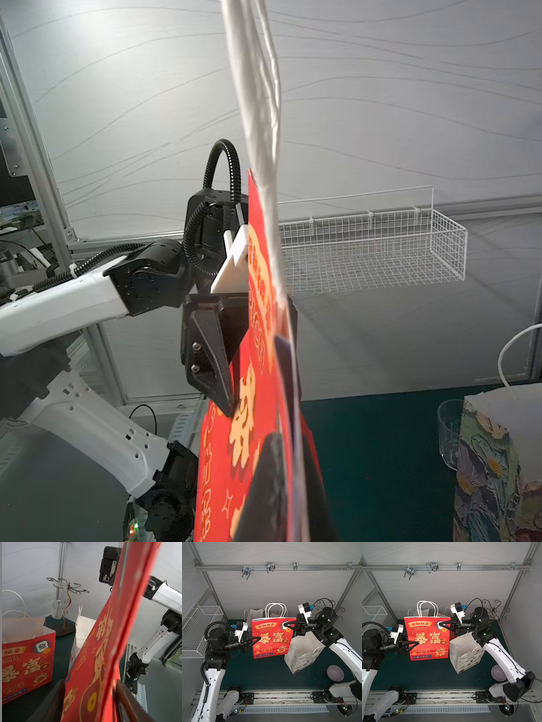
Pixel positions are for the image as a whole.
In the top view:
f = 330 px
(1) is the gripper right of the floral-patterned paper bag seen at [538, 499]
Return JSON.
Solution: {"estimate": false}
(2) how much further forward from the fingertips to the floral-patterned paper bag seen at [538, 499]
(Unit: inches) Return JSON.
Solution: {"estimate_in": 5.0}
